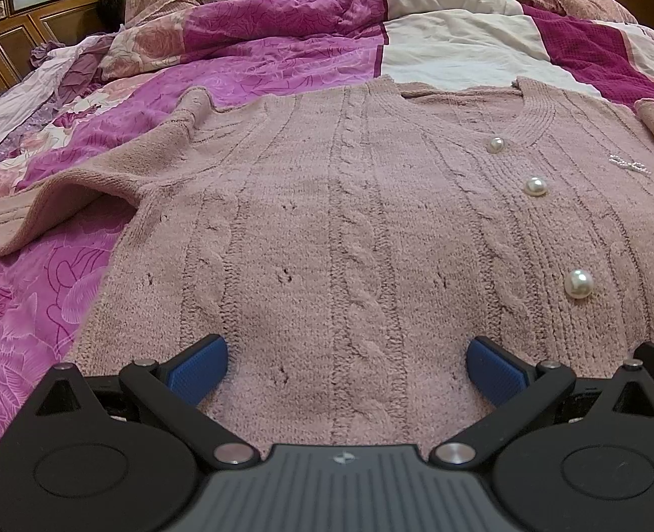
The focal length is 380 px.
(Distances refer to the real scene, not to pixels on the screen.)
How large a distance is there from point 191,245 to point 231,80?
0.336 m

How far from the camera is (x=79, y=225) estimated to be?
8.78 inches

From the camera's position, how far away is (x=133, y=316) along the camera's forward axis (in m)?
0.159

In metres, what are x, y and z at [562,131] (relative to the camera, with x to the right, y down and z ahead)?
(0.196, -0.111, 0.255)

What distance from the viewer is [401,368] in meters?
0.133

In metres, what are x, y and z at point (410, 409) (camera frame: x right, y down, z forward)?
(0.029, 0.050, 0.122)

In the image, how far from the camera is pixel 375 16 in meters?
0.597

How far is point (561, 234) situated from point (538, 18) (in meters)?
0.642

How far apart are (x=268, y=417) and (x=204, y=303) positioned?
6.2 cm

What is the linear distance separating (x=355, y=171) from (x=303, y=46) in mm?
448

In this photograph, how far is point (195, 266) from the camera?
0.179 m

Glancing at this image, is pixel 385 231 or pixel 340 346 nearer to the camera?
pixel 340 346

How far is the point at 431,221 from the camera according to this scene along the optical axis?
0.599 feet

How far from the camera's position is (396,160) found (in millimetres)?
238

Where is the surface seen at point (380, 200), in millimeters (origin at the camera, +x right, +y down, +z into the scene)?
(28, -35, 196)

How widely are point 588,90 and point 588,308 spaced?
38.1 centimetres

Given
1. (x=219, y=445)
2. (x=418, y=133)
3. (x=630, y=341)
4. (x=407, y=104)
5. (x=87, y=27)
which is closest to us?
(x=219, y=445)

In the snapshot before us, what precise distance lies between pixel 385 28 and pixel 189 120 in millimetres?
500

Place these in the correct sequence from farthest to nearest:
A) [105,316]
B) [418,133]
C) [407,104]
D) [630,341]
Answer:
[407,104]
[418,133]
[105,316]
[630,341]

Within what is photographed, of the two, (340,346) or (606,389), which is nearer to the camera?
(606,389)

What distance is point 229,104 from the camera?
37.3 cm

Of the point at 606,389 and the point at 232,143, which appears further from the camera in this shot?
the point at 232,143

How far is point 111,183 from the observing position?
200 mm
